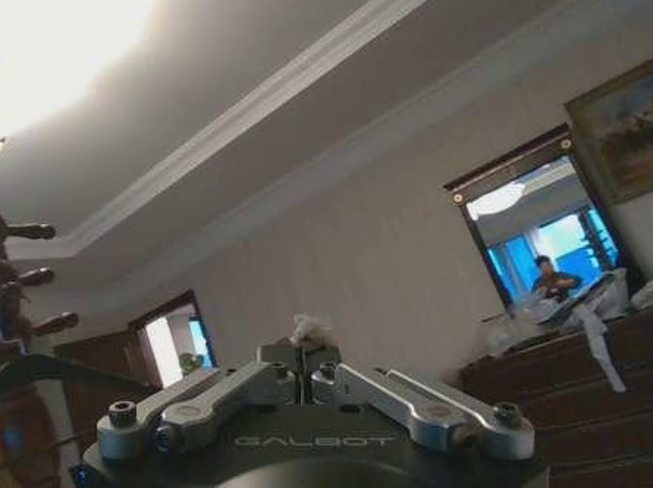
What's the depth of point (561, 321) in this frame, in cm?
~293.9 cm
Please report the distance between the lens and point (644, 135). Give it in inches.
~121.6 in
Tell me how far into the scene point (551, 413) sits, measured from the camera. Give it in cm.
~290.7 cm
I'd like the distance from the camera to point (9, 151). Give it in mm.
~2740 mm
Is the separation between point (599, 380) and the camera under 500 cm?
Yes
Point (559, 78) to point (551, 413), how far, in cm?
~179.7 cm
